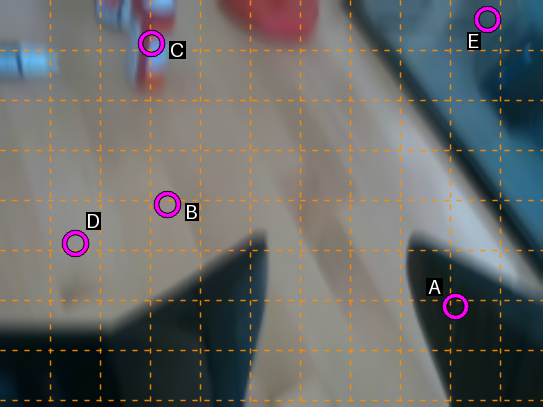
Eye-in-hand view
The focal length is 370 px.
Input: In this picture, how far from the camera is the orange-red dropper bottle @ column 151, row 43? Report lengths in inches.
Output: The orange-red dropper bottle @ column 151, row 43 sits about 12.3 in away.
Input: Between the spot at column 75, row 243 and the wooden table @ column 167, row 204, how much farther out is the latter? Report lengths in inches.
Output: Looks like 1.6 in.
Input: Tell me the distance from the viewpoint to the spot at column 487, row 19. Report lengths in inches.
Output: I'd estimate 109.0 in.
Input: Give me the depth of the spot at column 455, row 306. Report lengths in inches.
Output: Close to 3.0 in.
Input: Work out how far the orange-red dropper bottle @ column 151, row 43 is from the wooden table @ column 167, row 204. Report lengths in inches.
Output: About 5.3 in apart.
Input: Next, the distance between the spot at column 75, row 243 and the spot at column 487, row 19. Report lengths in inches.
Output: Best guess: 136.4 in.
